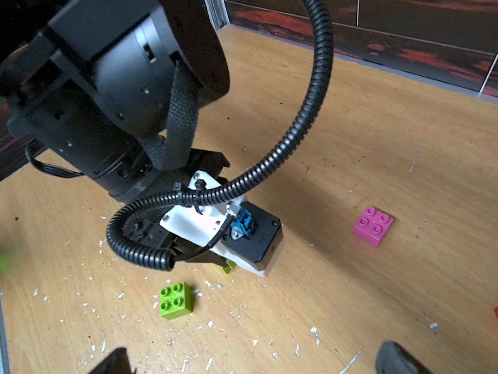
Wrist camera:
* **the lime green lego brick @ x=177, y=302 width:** 3.8 cm.
